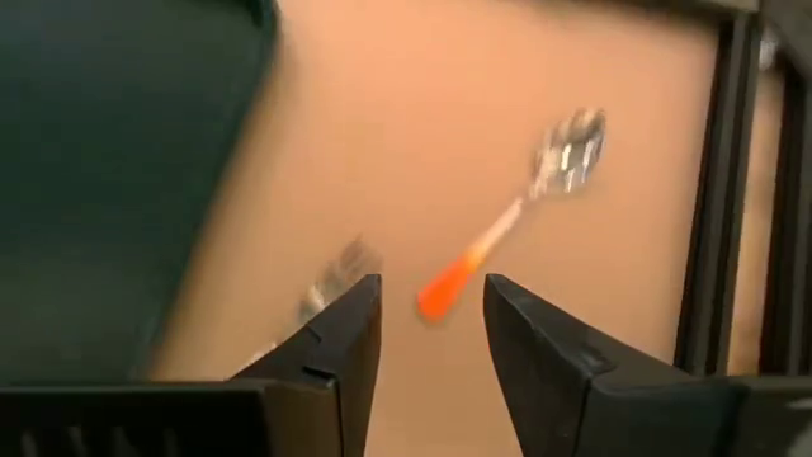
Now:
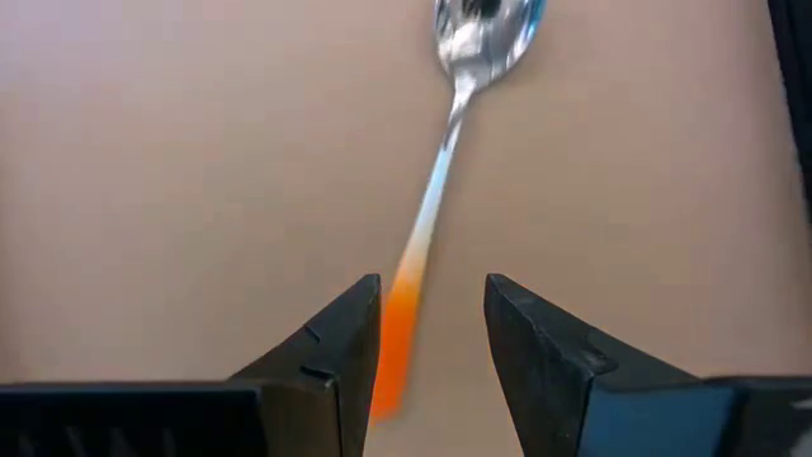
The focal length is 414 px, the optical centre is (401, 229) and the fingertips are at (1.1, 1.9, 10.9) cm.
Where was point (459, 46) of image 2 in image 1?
[548, 161]
